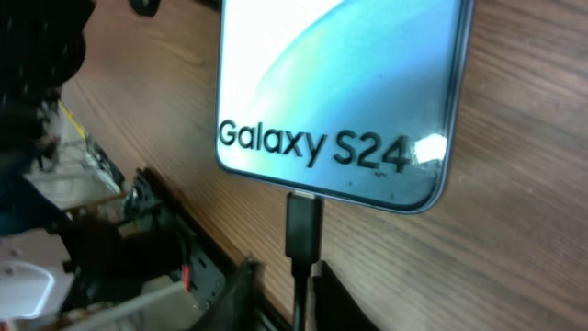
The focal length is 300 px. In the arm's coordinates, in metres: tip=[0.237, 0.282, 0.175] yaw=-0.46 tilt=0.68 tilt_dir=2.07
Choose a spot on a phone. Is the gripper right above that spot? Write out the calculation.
Phone: at (342, 69)
Spot straight below the gripper: (290, 273)
Offset right in the picture ≈ 0.018 m
Offset up in the picture ≈ 0.060 m
Picture right, in the arm's axes = (cos(yaw), sin(yaw)) = (cos(-0.46), sin(-0.46)) = (0.896, -0.444)
Picture up, in the arm's axes = (-sin(yaw), cos(yaw)) = (0.444, 0.896)
Move = offset right * picture right + offset up * picture up = 0.018 * (0.896, -0.444) + 0.060 * (0.444, 0.896) = (0.043, 0.046) m
Target = tip + move = (0.237, 0.282) + (0.043, 0.046) = (0.280, 0.328) m
Distance to move = sqrt(0.043^2 + 0.046^2) = 0.063 m
Lined up (within 0.02 m)? 0.063 >= 0.02, so no
